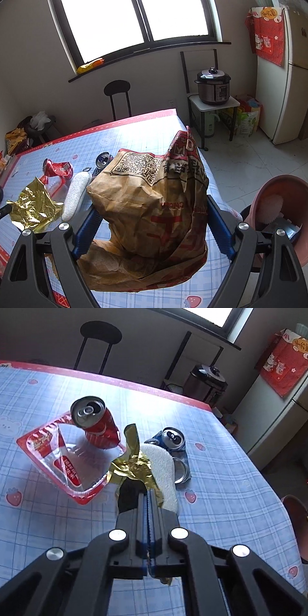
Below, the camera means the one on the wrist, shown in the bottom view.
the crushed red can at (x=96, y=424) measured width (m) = 0.046
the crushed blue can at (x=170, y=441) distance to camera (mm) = 402
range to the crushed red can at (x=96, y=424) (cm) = 27.0
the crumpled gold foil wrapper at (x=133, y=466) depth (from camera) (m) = 0.142
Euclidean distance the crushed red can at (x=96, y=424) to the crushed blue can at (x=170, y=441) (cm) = 17.9
